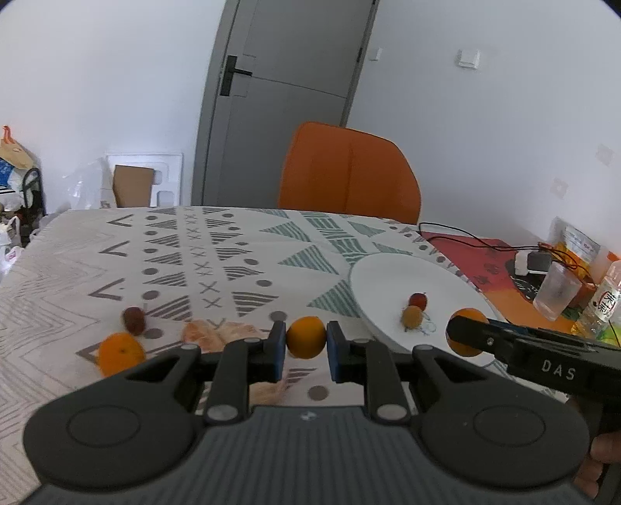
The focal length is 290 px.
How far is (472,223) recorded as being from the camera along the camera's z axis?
3.114 ft

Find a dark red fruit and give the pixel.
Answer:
[134,320]

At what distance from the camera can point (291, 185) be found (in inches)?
27.29

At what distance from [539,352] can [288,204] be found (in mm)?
640

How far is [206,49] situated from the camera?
115.9 cm

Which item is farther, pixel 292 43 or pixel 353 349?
pixel 292 43

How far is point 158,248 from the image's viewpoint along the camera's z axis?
33.9 centimetres

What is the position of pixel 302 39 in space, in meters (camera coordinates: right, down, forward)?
(-0.034, -1.251, 1.294)

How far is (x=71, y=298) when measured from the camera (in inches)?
8.87

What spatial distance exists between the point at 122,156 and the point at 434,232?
1561 mm

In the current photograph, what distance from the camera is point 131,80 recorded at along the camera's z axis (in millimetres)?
1089

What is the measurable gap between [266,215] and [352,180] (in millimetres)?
436

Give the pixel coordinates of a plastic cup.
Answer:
(557,291)

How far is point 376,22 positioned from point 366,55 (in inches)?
10.03

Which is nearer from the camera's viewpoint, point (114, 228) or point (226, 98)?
point (114, 228)

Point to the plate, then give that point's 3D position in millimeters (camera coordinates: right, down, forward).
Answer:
(388, 272), at (107, 16, 377)

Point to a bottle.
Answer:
(605,303)

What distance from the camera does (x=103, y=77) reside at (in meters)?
1.003

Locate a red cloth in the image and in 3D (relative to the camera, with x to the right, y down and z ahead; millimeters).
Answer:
[472,252], at (397, -19, 623)

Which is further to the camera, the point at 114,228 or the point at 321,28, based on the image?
the point at 321,28

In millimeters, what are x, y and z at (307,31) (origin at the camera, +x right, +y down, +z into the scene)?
(-3, -1307, 1272)

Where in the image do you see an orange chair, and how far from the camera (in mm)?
(349, 171), 833 mm

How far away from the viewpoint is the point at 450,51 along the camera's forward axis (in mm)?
901
